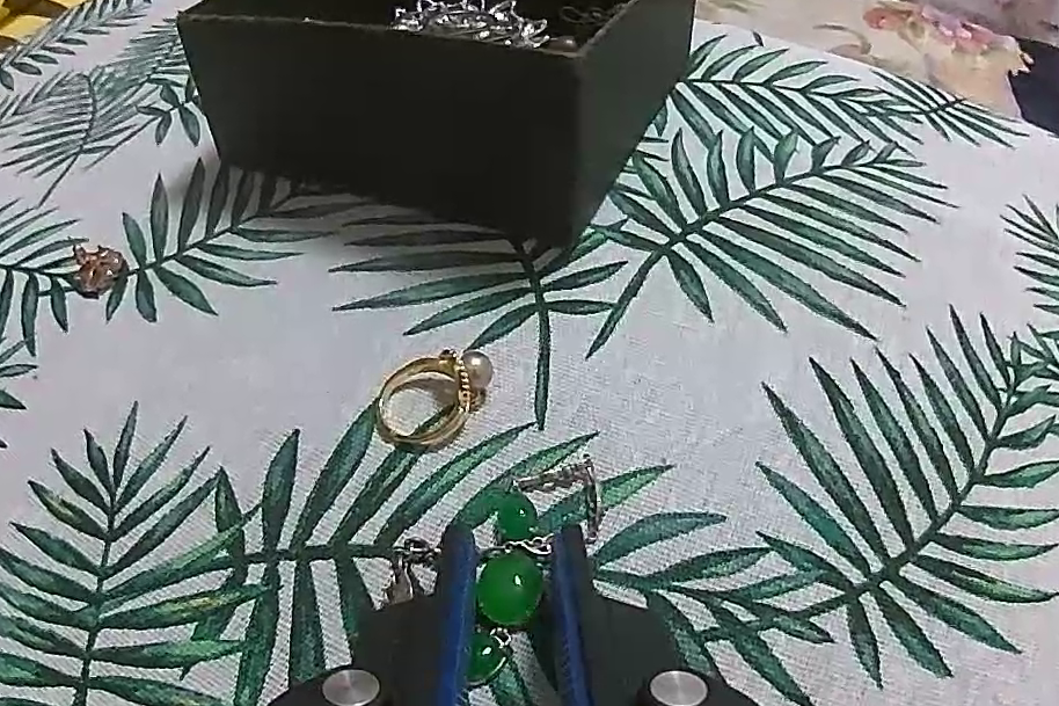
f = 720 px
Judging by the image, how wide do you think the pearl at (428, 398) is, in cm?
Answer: roughly 2.6 centimetres
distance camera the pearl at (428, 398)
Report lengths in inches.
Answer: roughly 6.1 inches
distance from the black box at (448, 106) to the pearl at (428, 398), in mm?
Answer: roughly 71 millimetres
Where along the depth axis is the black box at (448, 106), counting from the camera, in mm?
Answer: roughly 164 millimetres
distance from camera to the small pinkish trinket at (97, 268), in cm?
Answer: roughly 18.4 centimetres
